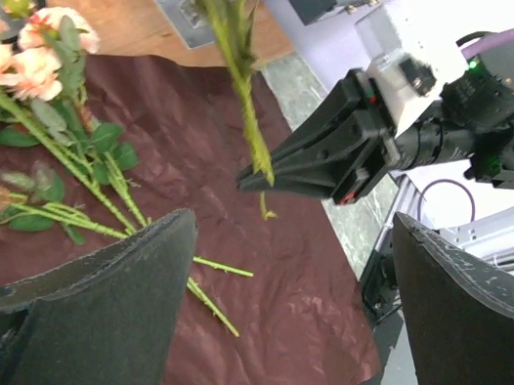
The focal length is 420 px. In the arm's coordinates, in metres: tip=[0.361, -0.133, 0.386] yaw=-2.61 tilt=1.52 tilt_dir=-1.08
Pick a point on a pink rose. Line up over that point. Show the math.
Pink rose: at (35, 64)
Spot straight below the gripper: (29, 364)
Error right in the image ≈ -0.104 m
Error up in the image ≈ 0.267 m
Image right, in the arm's axes = (cos(yaw), sin(yaw)) = (cos(-2.61), sin(-2.61)) = (-0.862, -0.507)
Image up, in the arm's axes = (-sin(yaw), cos(yaw)) = (0.507, -0.862)
Move = error right × image right + error up × image up = -0.104 × (-0.862, -0.507) + 0.267 × (0.507, -0.862) = (0.225, -0.177) m
Goal = tip + move = (0.361, -0.133) + (0.225, -0.177) = (0.586, -0.310) m
Distance to move = √(0.225² + (-0.177)²) = 0.286 m
Lined up before moving (within 0.02 m)? 0.286 ≥ 0.02, so no
